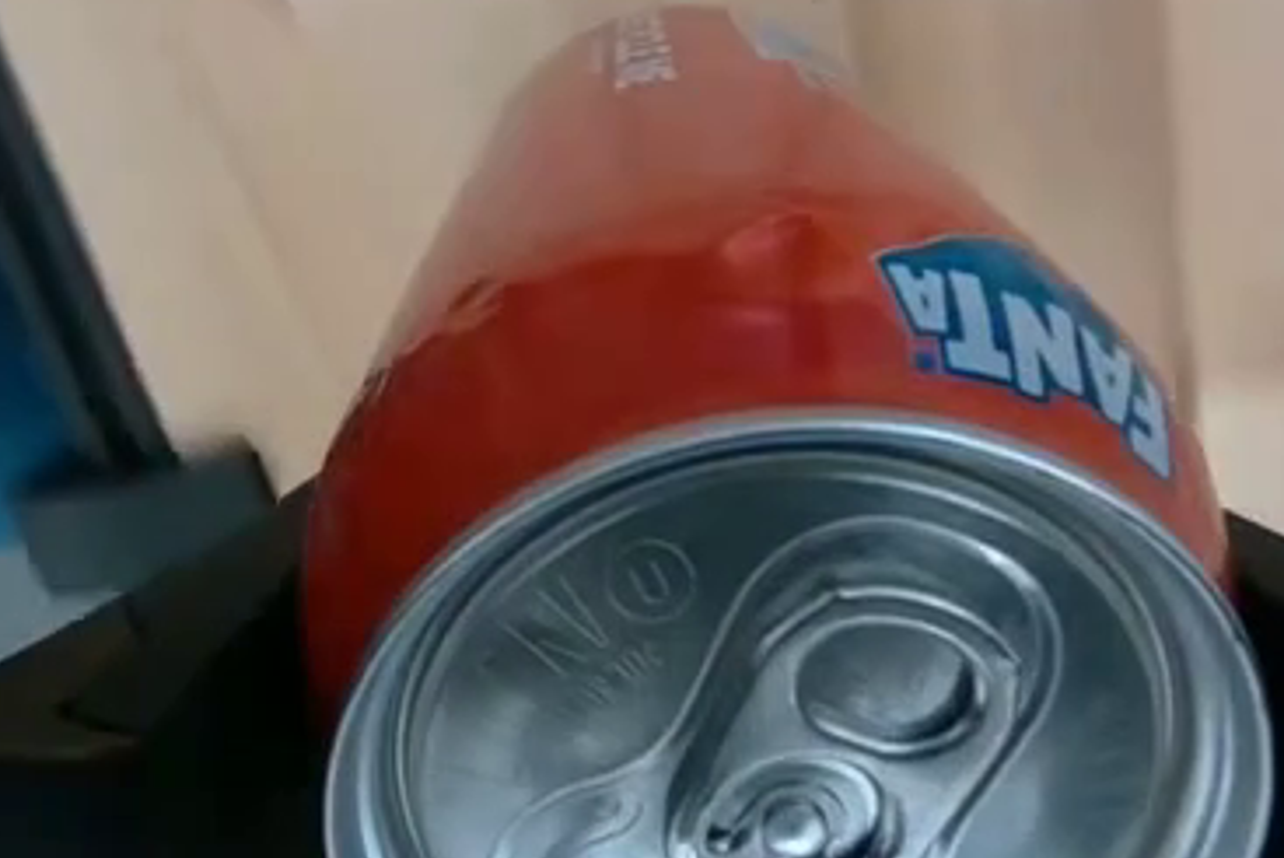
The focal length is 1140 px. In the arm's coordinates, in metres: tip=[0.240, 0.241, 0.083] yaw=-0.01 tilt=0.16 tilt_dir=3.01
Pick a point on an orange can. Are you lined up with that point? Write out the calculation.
Orange can: at (708, 257)
Spot straight below the gripper: (741, 497)
Offset right in the picture ≈ 0.000 m
Offset up in the picture ≈ 0.034 m
Picture right, in the arm's axes = (cos(yaw), sin(yaw)) = (cos(-0.01), sin(-0.01)) = (1.000, -0.010)
Picture up, in the arm's axes = (-sin(yaw), cos(yaw)) = (0.010, 1.000)
Move = offset right · picture right + offset up · picture up = 0.000 · (1.000, -0.010) + 0.034 · (0.010, 1.000) = (0.000, 0.034) m
Target = tip + move = (0.240, 0.241) + (0.000, 0.034) = (0.240, 0.275) m
Distance to move = √(0.000² + 0.034²) = 0.034 m
Lined up (within 0.02 m)? 0.034 ≥ 0.02, so no
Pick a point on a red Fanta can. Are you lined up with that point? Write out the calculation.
Red Fanta can: at (764, 478)
Spot straight below the gripper: (741, 497)
Offset right in the picture ≈ 0.004 m
Offset up in the picture ≈ 0.024 m
Picture right, in the arm's axes = (cos(yaw), sin(yaw)) = (cos(-0.01), sin(-0.01)) = (1.000, -0.010)
Picture up, in the arm's axes = (-sin(yaw), cos(yaw)) = (0.010, 1.000)
Move = offset right · picture right + offset up · picture up = 0.004 · (1.000, -0.010) + 0.024 · (0.010, 1.000) = (0.004, 0.024) m
Target = tip + move = (0.240, 0.241) + (0.004, 0.024) = (0.244, 0.265) m
Distance to move = √(0.004² + 0.024²) = 0.024 m
Lined up (within 0.02 m)? 0.024 ≥ 0.02, so no
